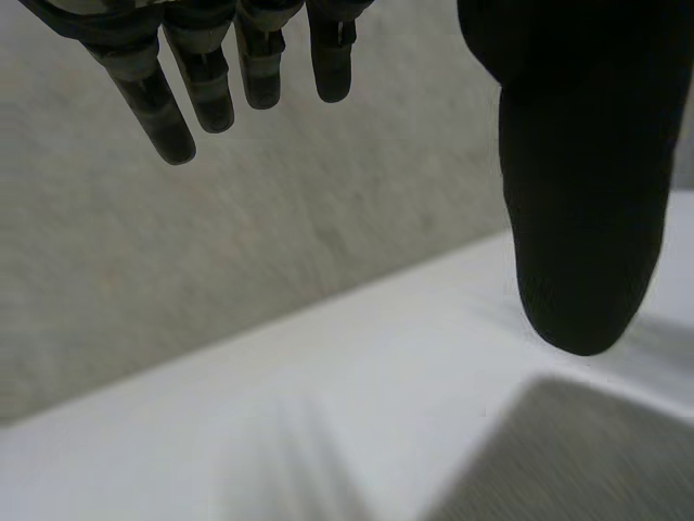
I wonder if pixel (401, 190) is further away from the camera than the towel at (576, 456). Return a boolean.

true

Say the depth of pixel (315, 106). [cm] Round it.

66cm

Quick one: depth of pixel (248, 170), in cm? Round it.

65cm

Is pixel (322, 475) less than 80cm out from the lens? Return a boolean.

true

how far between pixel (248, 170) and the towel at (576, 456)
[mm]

545mm

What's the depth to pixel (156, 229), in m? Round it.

0.62m

